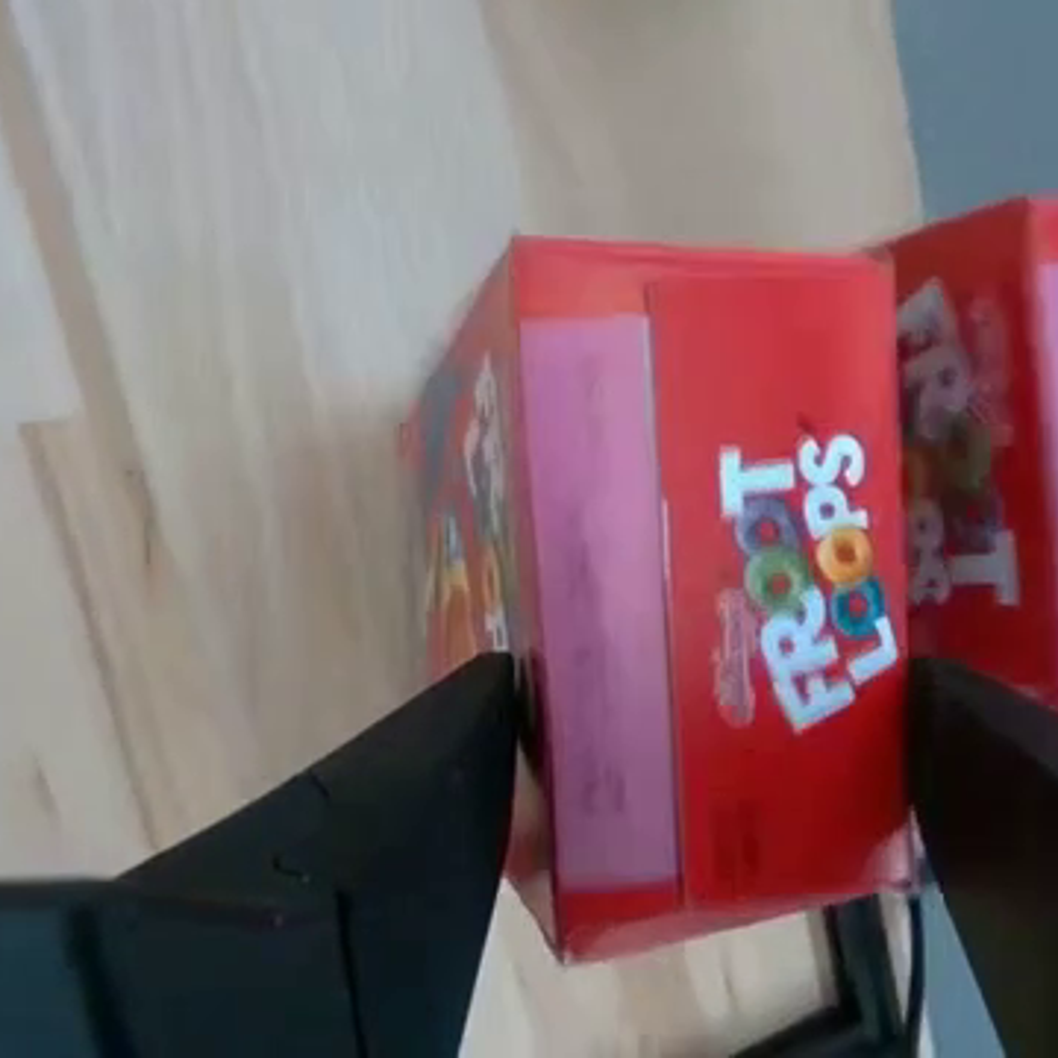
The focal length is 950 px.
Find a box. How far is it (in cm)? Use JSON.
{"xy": [656, 430], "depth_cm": 9.3}
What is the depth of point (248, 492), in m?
0.19
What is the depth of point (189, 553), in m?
0.19
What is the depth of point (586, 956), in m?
0.09
